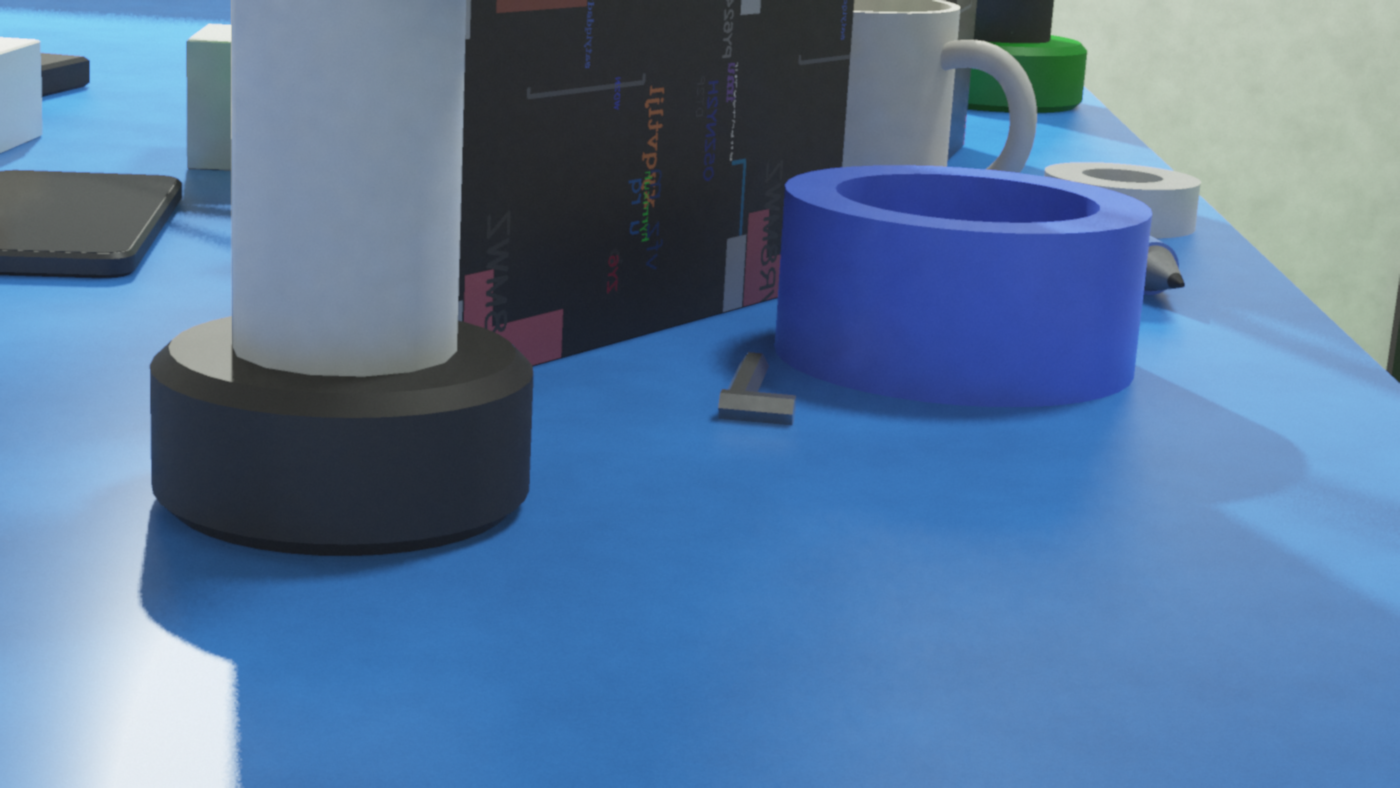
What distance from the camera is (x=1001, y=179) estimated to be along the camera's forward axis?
26.42 inches

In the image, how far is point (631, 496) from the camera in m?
0.507

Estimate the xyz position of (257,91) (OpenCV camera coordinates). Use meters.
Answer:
(-0.090, -0.062, 0.451)

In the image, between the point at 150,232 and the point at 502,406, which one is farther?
the point at 150,232

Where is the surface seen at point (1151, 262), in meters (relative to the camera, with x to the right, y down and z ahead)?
(0.151, -0.044, 0.738)

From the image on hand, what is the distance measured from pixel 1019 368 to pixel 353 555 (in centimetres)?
21.5

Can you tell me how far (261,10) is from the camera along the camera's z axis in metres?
0.446

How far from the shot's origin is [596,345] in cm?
63.5

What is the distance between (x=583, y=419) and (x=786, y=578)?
121 mm

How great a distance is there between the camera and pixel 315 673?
0.398 meters

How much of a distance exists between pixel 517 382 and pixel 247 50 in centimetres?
8.9

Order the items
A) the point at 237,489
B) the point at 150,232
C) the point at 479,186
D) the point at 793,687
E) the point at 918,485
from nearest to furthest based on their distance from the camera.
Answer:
the point at 793,687 → the point at 237,489 → the point at 918,485 → the point at 479,186 → the point at 150,232

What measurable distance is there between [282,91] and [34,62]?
20.28 inches

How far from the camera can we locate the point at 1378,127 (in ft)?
12.721

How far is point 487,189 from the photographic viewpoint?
0.581 meters

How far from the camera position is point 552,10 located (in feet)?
1.932

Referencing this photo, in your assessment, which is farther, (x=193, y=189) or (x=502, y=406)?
(x=193, y=189)
